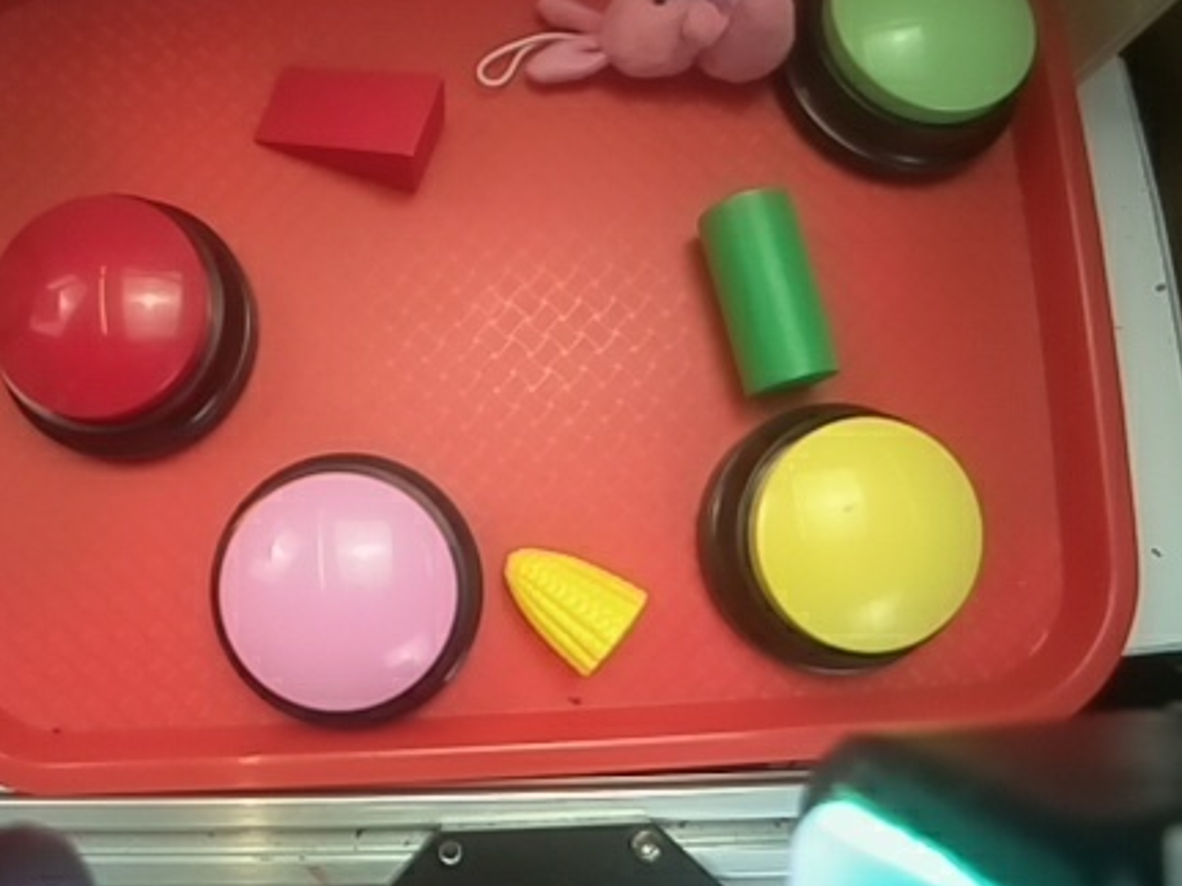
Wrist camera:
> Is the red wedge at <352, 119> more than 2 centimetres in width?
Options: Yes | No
Yes
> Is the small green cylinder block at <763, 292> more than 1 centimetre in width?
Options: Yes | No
Yes
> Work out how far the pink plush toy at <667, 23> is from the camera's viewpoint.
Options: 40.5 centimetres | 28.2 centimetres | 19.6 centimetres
28.2 centimetres
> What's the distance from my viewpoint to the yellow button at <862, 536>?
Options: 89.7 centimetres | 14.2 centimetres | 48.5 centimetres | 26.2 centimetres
26.2 centimetres
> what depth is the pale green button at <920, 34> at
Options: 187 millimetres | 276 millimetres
276 millimetres
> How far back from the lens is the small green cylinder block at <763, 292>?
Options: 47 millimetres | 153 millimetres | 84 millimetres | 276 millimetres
276 millimetres
